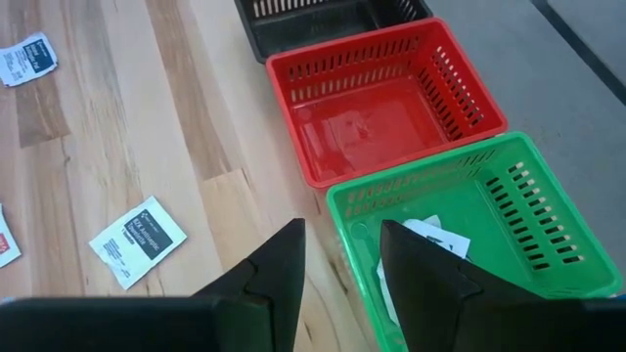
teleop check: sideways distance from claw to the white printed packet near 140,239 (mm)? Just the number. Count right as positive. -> -145
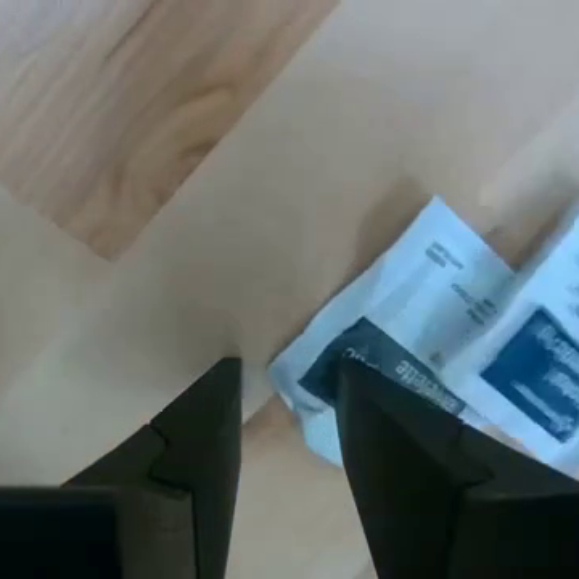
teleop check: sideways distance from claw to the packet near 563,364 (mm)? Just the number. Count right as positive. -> +60
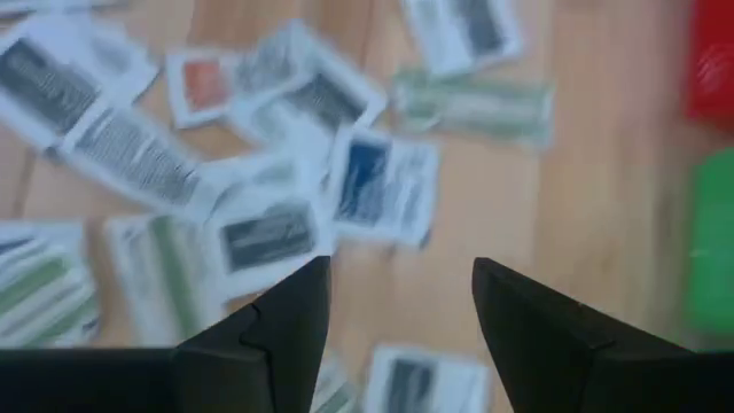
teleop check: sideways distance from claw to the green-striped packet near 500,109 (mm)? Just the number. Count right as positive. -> +56
